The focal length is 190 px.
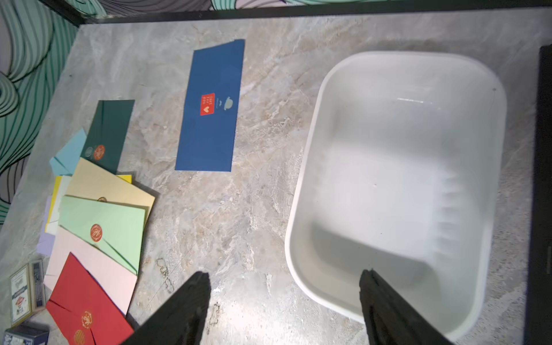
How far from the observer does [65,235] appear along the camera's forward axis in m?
0.38

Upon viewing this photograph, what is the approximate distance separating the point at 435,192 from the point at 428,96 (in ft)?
0.36

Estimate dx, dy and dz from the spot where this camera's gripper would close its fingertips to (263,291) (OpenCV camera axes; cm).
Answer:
(-2.4, 10.1, 16.5)

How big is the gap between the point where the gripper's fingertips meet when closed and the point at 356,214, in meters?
0.17

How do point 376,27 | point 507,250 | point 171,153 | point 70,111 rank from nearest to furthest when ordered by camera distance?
point 507,250
point 376,27
point 171,153
point 70,111

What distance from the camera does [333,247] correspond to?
0.24 m

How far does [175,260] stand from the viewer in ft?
0.99

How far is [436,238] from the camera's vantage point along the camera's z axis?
21.5cm

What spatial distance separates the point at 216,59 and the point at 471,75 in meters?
0.35

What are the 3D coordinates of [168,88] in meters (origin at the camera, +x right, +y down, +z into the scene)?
(-0.209, -0.143, 0.360)

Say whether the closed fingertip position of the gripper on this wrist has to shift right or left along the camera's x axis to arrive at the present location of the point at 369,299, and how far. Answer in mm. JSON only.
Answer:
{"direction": "right", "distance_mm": 39}

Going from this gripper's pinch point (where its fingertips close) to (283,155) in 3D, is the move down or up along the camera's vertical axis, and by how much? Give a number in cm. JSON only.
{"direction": "up", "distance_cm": 7.1}

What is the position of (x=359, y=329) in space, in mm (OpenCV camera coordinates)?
(91, 172, 225)

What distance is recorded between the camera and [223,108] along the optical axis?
319mm

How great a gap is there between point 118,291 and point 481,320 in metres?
0.49

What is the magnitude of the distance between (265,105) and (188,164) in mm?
157

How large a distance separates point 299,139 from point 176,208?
0.23m

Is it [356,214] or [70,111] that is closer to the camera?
[356,214]

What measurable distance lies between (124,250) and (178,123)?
0.22m

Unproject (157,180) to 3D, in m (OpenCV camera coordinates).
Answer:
(-0.214, 0.016, 0.334)

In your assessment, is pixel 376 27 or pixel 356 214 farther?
pixel 376 27

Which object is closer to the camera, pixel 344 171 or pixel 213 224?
pixel 344 171

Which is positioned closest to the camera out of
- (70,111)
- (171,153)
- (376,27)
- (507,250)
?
(507,250)

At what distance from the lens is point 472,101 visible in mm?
200

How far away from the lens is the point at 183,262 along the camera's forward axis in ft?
0.98

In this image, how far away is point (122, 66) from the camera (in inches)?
16.47

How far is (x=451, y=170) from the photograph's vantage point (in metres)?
0.22
